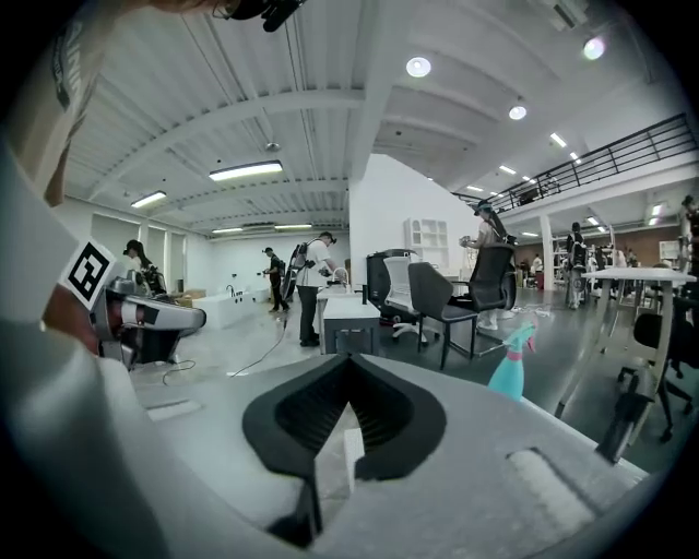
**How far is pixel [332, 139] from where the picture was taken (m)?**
Approximately 1.861 m.

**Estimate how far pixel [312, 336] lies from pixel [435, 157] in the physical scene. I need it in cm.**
Around 823.8 cm.

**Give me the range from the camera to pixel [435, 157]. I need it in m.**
It's roughly 5.889 m from the lens.

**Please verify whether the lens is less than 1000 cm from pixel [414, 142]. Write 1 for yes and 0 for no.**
1

